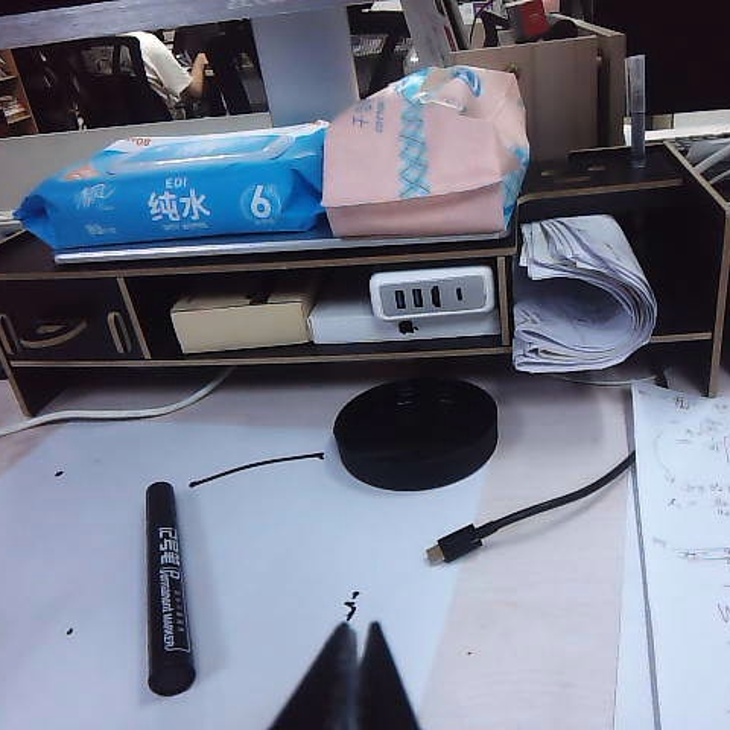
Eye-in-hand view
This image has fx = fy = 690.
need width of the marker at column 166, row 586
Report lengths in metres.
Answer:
0.016 m
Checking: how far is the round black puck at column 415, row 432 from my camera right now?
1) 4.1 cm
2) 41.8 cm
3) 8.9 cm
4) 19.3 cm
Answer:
2)
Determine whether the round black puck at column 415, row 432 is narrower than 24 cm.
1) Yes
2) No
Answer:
1)
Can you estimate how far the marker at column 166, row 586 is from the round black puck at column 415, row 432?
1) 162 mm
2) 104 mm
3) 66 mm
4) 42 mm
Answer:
1)
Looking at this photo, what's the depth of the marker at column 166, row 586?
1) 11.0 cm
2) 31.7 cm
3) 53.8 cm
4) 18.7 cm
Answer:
2)
